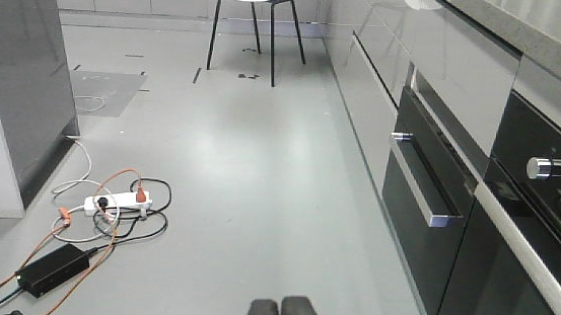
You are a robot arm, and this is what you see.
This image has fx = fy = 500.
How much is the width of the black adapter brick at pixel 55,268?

Around 0.10 meters

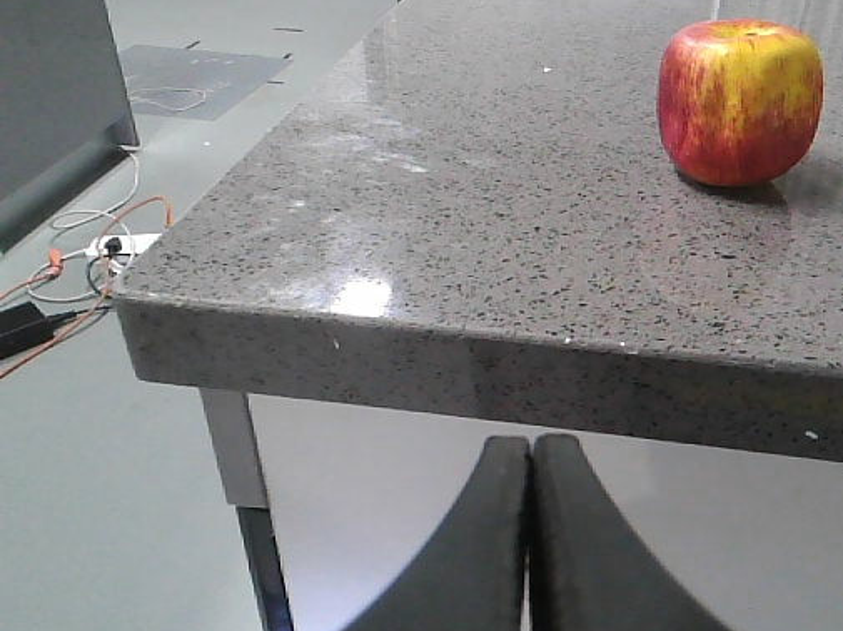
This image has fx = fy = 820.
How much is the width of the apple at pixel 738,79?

Around 0.07 meters

